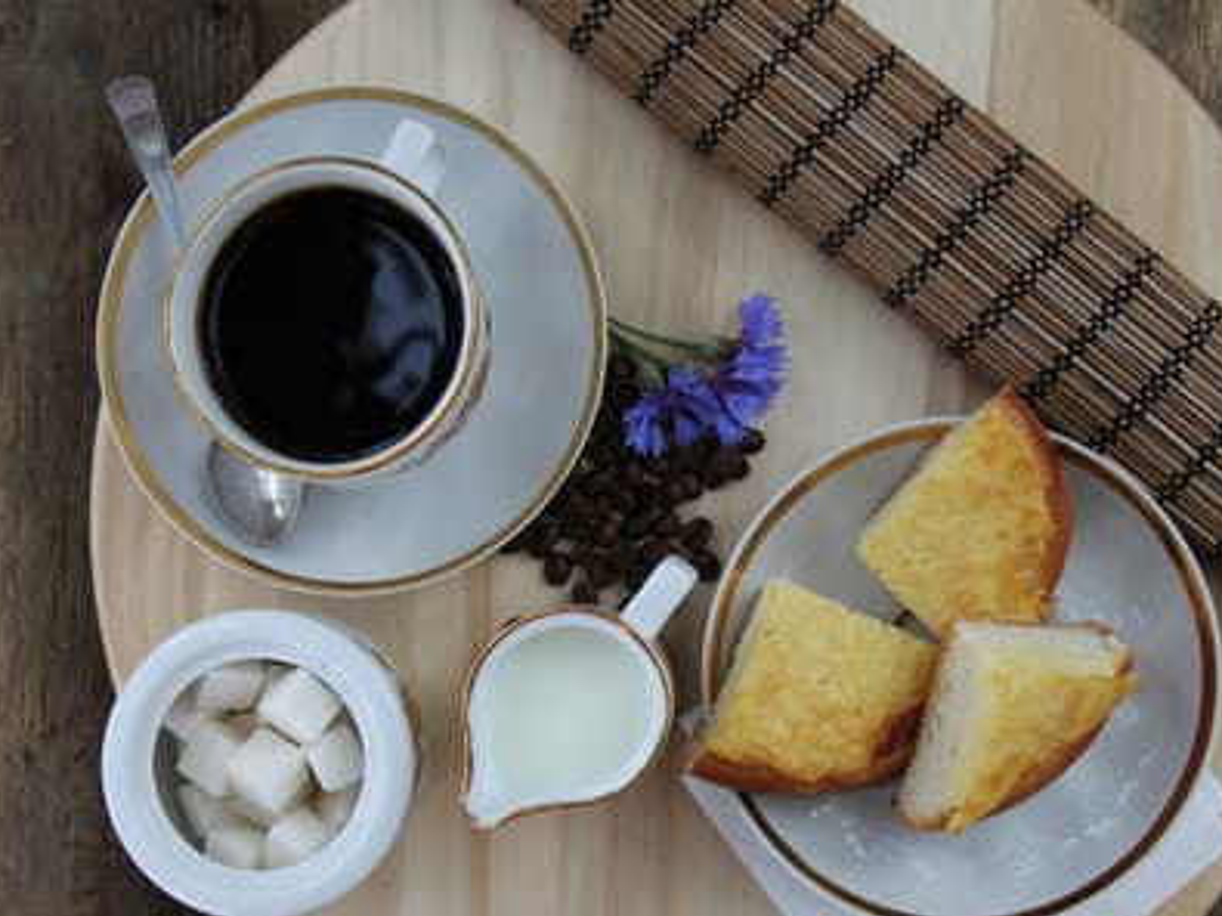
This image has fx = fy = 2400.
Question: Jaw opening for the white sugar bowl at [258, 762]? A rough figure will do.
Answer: 9 centimetres.

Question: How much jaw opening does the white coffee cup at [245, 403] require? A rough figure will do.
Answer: 9 centimetres.

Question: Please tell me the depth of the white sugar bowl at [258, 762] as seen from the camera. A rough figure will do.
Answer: 73 centimetres.

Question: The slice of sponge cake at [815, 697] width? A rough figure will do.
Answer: 7 centimetres.

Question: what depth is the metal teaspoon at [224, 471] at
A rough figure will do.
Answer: 74 centimetres.

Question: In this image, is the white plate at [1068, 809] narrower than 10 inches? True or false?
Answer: True.

